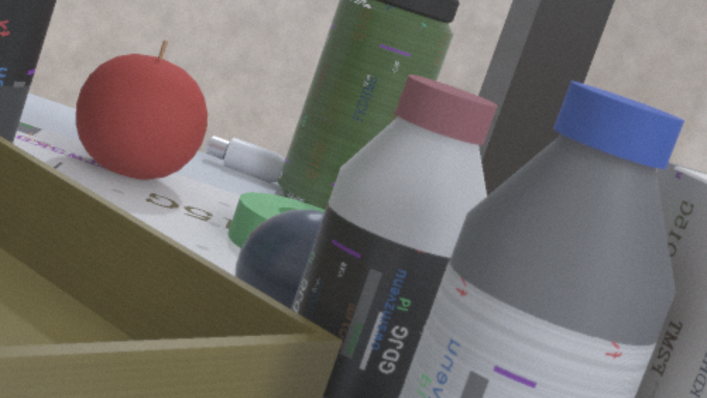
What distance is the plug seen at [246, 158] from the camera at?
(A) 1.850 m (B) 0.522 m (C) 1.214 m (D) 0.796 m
D
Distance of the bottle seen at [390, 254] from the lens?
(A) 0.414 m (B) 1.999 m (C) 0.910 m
A
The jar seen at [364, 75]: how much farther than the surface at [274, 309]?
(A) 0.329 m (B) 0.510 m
A
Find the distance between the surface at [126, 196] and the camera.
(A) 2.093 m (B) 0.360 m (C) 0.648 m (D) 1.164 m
C
